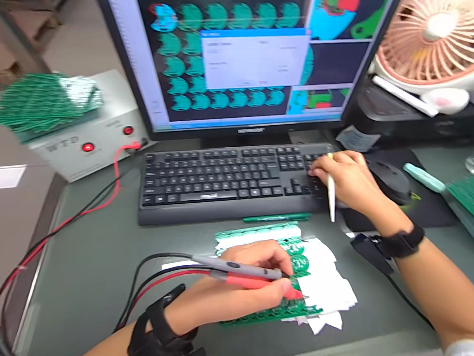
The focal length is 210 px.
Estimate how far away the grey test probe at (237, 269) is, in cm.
22.1
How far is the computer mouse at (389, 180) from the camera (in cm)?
48.3
